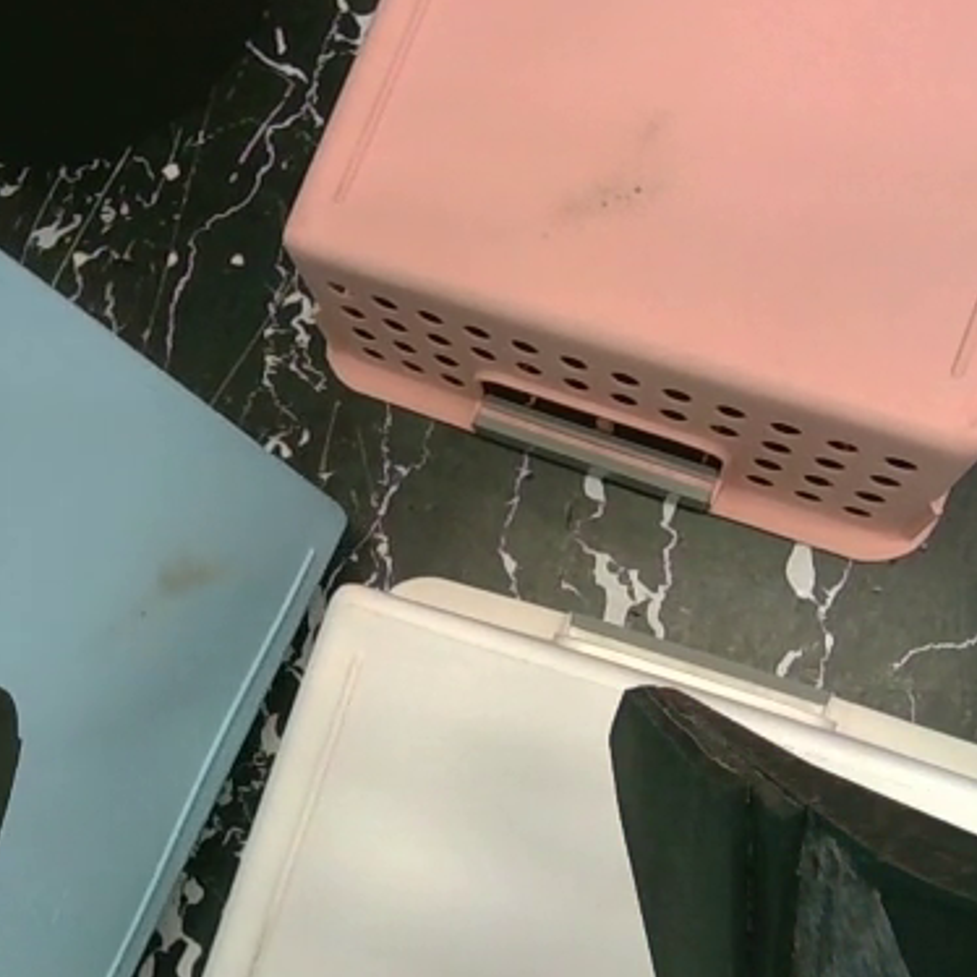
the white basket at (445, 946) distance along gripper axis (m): 0.010
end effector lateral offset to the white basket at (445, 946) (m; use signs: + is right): 0.027
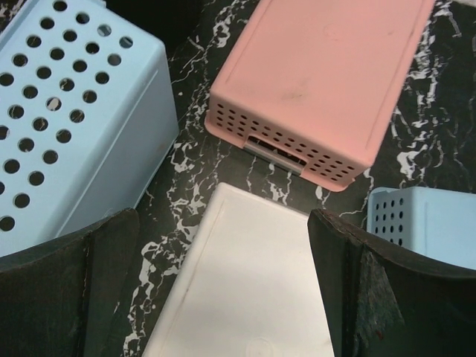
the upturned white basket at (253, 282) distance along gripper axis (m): 0.018
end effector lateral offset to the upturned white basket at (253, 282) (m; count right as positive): 0.022
